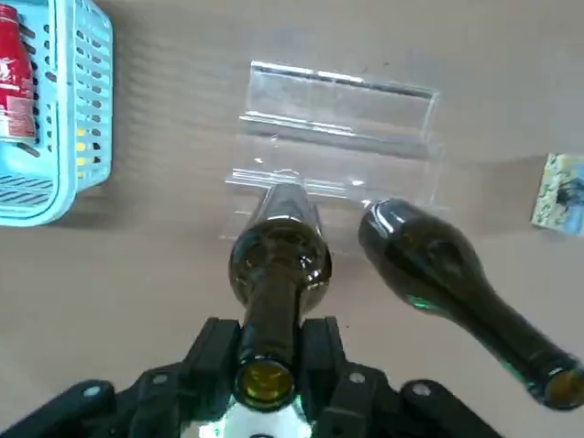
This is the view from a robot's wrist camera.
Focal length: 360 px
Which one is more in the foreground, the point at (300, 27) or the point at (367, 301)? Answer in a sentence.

The nearer one is the point at (300, 27).

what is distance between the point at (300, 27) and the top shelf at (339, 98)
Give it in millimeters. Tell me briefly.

Roughly 121 mm in a straight line.

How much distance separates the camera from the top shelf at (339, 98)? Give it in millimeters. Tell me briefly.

Looks like 559 mm.

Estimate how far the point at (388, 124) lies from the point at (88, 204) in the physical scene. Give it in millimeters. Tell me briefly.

506 mm or so.

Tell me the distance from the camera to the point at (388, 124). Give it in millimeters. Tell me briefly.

About 570 mm from the camera.

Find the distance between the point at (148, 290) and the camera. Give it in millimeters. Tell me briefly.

Depth: 616 mm.

